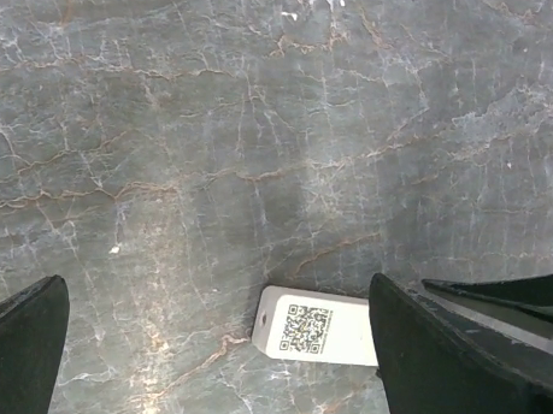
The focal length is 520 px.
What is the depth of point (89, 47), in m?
0.23
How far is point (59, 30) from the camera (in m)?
0.23
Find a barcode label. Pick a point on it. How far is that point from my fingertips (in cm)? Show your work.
Where the fingertips would meet: at (217, 289), depth ≈ 14.9 cm
Barcode label: at (306, 330), depth ≈ 27.7 cm
Forward = object depth - fingertip depth = 27.7 - 14.9 = 12.8 cm
Right of the fingertips ≈ 4.6 cm
Down from the fingertips ≈ 3.8 cm
Total distance = √(forward² + right² + down²) = √(12.8² + 4.6² + 3.8²) = 14.1 cm
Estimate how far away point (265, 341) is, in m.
0.27
